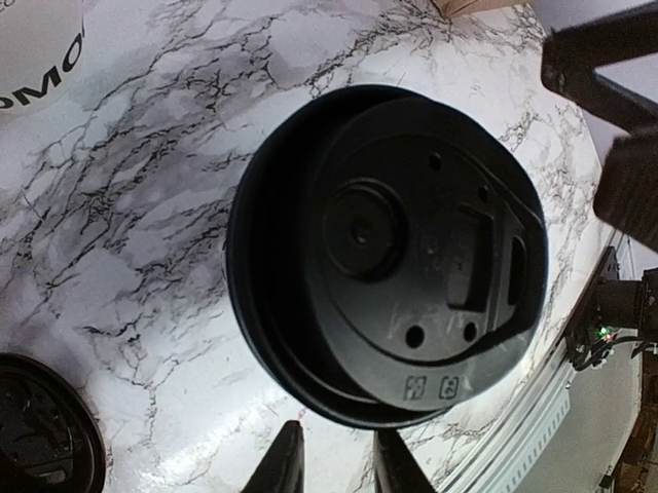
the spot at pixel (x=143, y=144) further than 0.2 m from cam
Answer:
no
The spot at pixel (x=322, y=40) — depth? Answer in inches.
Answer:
Roughly 7.8 in from the viewpoint.
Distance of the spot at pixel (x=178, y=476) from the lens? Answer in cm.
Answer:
Maybe 14.8 cm.
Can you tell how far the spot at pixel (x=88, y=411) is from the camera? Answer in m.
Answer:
Looks like 0.118 m.
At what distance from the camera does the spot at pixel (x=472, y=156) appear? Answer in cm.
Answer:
The spot at pixel (x=472, y=156) sits about 7.9 cm away.
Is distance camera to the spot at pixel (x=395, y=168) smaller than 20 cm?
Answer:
yes
